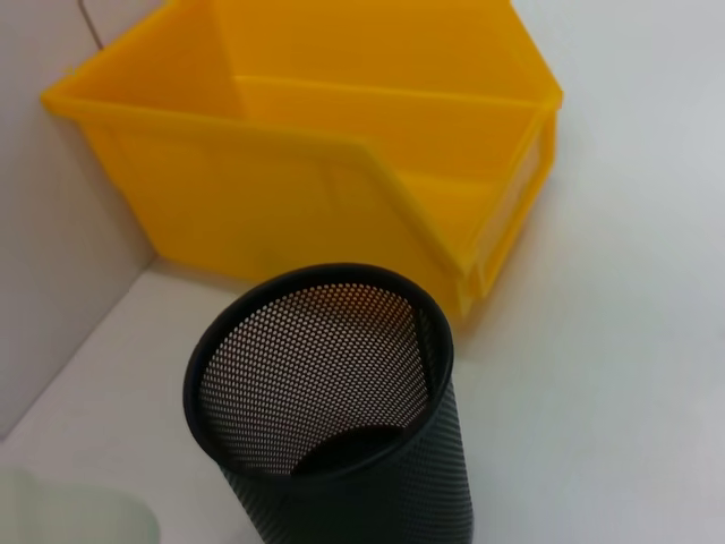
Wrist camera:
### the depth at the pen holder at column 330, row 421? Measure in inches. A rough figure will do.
approx. 11 in

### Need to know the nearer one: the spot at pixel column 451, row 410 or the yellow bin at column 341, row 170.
the spot at pixel column 451, row 410

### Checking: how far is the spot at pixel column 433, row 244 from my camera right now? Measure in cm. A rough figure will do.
approx. 27 cm

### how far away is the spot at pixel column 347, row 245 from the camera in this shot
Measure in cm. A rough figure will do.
approx. 31 cm

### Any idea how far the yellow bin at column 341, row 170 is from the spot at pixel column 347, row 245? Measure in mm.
approx. 47 mm

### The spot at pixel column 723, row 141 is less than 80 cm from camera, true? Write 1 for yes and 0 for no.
1

